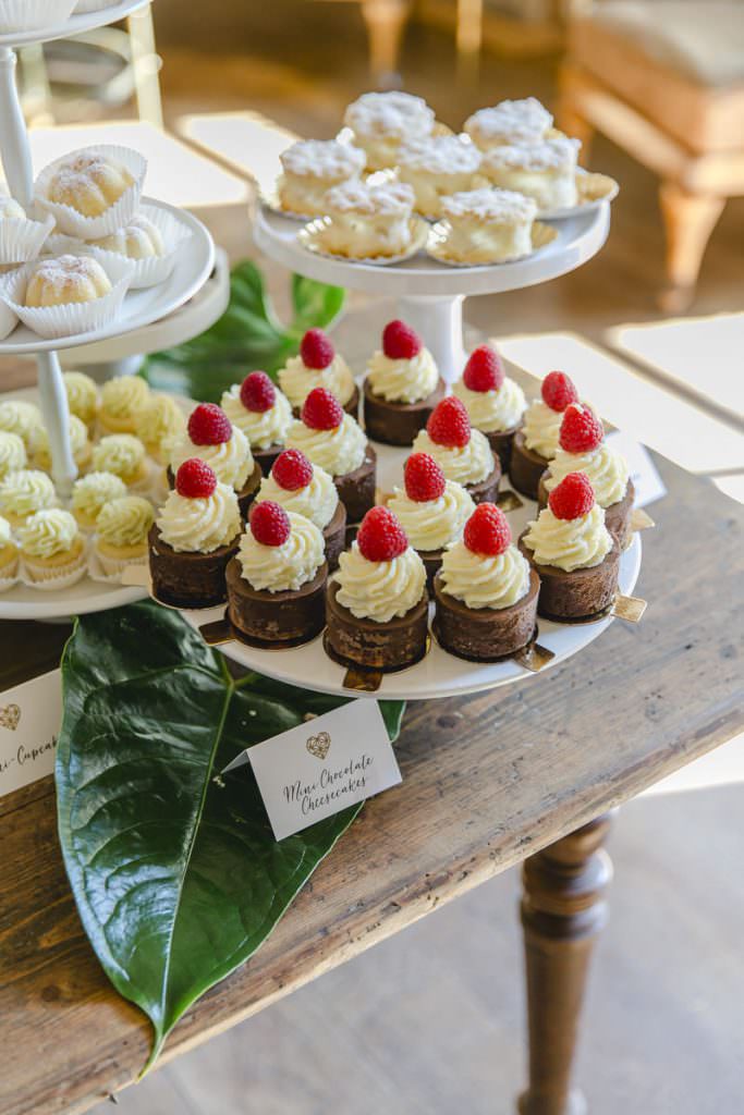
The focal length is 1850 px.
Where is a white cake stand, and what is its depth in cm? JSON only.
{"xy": [434, 279], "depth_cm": 125.6}
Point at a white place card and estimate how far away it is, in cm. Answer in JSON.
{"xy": [322, 764], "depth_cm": 107.7}
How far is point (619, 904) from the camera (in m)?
1.59
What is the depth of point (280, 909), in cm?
103.2
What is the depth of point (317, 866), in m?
1.06
